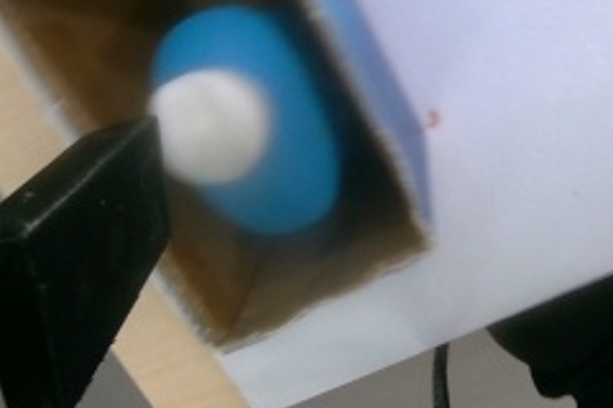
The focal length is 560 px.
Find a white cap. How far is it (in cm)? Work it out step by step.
Location: (213, 108)
Edge pixels: (202, 72), (227, 179)
Span in pixels = √((227 - 202)² + (179 - 72)²) = 110 px
True span ≈ 3.1 cm
Distance from the camera = focal length · true span / span in pixels = 560 · 3.1 / 110 = 15.8 cm
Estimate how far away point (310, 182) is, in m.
0.19
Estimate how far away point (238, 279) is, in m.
0.24
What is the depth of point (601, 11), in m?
0.32
